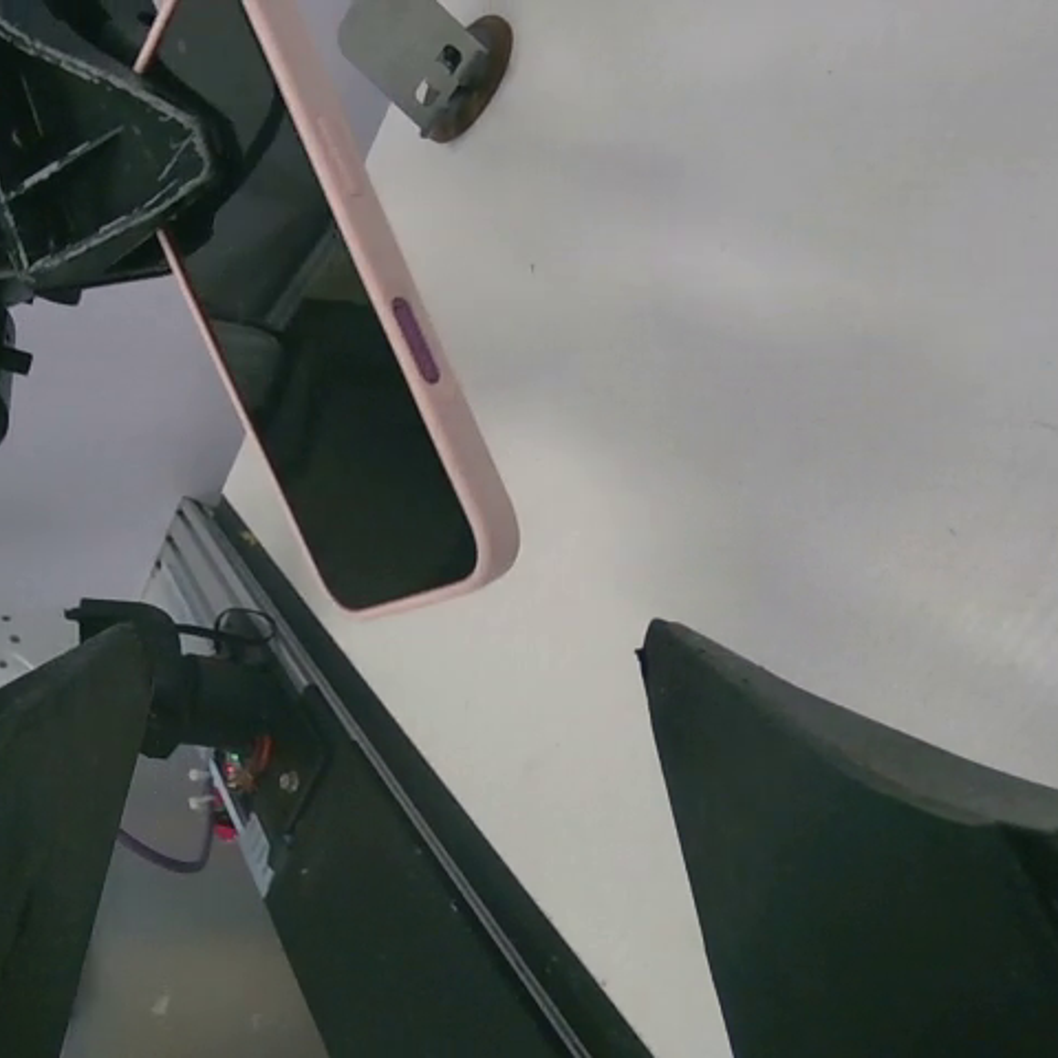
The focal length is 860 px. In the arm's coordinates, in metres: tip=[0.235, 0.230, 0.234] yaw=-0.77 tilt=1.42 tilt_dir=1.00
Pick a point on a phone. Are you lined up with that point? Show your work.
Phone: pixel (298, 287)
Spot straight below the gripper: (945, 778)
Offset right in the image ~ -0.018 m
Offset up in the image ~ 0.085 m
Image right, in the arm's axes = (cos(yaw), sin(yaw)) = (cos(-0.77), sin(-0.77)) = (0.718, -0.696)
Image up, in the arm's axes = (-sin(yaw), cos(yaw)) = (0.696, 0.718)
Move = offset right * image right + offset up * image up = -0.018 * (0.718, -0.696) + 0.085 * (0.696, 0.718) = (0.046, 0.074) m
Target = tip + move = (0.235, 0.230) + (0.046, 0.074) = (0.281, 0.304) m
Length of the move = sqrt(0.046**2 + 0.074**2) = 0.087 m
Lined up (within 0.02 m)? 0.087 >= 0.02, so no
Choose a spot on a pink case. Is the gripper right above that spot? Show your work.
Pink case: pixel (311, 100)
Spot straight below the gripper: (945, 778)
Offset right in the image ~ 0.011 m, ignoring height (the point only appears left of the landing spot because of the viewpoint)
Offset up in the image ~ 0.104 m
Image right, in the arm's axes = (cos(yaw), sin(yaw)) = (cos(-0.77), sin(-0.77)) = (0.718, -0.696)
Image up, in the arm's axes = (-sin(yaw), cos(yaw)) = (0.696, 0.718)
Move = offset right * image right + offset up * image up = 0.011 * (0.718, -0.696) + 0.104 * (0.696, 0.718) = (0.080, 0.067) m
Target = tip + move = (0.235, 0.230) + (0.080, 0.067) = (0.315, 0.297) m
Length of the move = sqrt(0.080**2 + 0.067**2) = 0.104 m
Lined up (within 0.02 m)? 0.104 >= 0.02, so no
